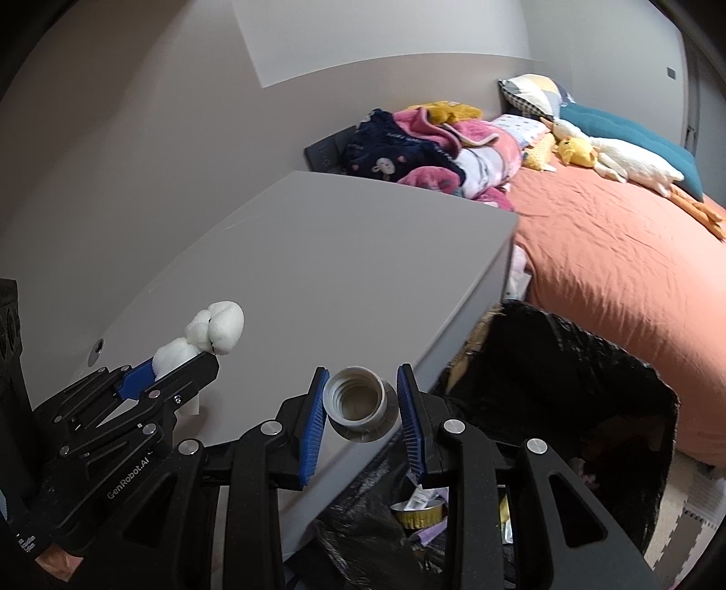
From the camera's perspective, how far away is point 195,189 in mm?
437

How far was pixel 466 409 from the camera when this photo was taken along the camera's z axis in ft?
1.289

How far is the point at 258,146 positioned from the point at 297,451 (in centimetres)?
60.1

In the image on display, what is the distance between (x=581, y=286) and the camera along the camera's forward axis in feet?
1.817

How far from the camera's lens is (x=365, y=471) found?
0.248 meters

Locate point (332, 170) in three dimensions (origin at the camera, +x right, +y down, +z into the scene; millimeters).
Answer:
(-79, -338, 645)

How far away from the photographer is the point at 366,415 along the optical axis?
0.103 m

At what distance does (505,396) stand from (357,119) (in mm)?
735

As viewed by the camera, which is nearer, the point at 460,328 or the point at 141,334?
the point at 460,328

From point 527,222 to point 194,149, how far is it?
0.859m

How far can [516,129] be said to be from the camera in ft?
3.245

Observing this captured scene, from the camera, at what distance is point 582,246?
1.970 feet

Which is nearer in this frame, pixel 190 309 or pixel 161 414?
pixel 161 414

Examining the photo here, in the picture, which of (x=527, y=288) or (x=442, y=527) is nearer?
(x=442, y=527)

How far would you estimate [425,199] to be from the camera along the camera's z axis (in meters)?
0.364

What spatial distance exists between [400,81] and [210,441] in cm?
97.3

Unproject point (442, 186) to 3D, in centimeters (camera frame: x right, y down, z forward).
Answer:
(14.7, -22.2, 47.7)

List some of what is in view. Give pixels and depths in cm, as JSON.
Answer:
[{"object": "worktop", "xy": [344, 272], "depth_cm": 30.3}, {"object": "bin bag", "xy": [567, 371], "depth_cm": 29.6}, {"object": "white cap", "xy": [358, 405], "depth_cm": 10.4}]
